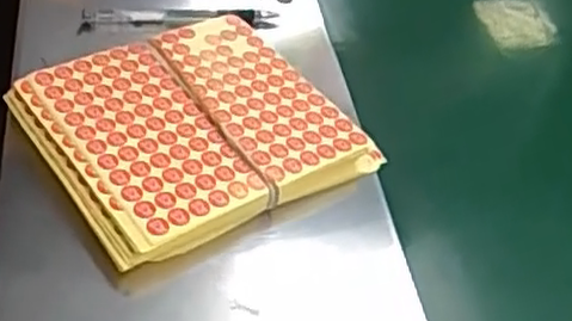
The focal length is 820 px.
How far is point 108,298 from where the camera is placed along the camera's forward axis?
1.465ft

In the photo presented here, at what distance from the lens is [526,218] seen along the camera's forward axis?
77.52 inches

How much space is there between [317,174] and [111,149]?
0.129m

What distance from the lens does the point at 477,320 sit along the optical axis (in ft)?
6.989

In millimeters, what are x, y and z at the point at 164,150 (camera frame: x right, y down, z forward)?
(-75, -6, 499)

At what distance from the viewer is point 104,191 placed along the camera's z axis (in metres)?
0.472

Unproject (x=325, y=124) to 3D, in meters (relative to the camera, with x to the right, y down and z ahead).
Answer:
(0.026, -0.024, 0.545)

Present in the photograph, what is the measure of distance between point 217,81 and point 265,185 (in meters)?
0.093

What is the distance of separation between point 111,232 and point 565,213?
1629mm

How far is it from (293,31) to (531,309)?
0.940 m

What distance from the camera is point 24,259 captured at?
455 millimetres

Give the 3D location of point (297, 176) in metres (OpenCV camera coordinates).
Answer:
(0.007, 0.009, 0.510)

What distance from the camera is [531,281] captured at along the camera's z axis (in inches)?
78.36

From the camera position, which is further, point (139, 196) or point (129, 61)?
point (129, 61)

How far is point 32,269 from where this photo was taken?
0.452 m

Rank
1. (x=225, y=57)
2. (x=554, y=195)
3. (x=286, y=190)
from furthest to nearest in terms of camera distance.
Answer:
(x=554, y=195)
(x=225, y=57)
(x=286, y=190)

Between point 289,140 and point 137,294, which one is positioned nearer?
point 137,294

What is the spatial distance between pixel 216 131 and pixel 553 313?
1663 mm

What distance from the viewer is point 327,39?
1.611m

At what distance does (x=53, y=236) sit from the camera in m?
0.466

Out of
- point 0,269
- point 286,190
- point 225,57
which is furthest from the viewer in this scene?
point 225,57

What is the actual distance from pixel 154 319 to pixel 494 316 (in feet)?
5.978

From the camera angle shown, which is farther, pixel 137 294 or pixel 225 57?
pixel 225 57
